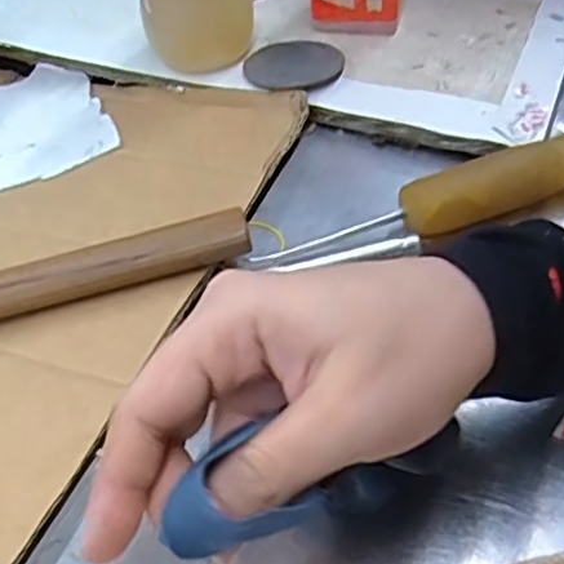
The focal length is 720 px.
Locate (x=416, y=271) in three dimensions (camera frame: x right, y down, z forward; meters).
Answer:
(0.038, -0.003, 0.204)

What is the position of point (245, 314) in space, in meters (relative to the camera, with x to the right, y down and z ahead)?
(-0.010, 0.009, 0.194)

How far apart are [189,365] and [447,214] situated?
0.593 feet

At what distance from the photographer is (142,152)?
40.2 cm

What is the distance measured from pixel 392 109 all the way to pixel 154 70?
0.483ft

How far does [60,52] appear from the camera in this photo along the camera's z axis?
45.9cm

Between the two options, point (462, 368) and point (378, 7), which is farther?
point (378, 7)

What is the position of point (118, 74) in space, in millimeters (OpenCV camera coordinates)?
(-101, -128, 444)

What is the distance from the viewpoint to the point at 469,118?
1.254ft

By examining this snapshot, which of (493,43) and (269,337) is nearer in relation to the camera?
(269,337)

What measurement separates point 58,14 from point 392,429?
1.356 ft

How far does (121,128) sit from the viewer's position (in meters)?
0.425

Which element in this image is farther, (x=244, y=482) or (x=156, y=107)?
(x=156, y=107)

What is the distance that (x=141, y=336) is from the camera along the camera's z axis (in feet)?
0.998

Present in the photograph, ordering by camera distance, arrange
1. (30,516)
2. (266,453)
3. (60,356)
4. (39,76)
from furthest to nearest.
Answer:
(39,76), (60,356), (30,516), (266,453)

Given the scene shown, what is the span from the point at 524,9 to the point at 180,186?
24.2 centimetres

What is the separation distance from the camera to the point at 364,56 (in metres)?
0.428

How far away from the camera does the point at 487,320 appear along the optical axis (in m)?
0.201

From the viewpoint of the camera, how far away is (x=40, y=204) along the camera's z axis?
383 mm

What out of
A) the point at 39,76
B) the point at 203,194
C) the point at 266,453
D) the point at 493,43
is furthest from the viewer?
the point at 39,76

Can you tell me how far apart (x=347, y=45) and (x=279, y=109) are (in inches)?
2.84

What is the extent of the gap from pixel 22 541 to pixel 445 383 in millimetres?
154

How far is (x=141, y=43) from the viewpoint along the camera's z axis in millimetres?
442
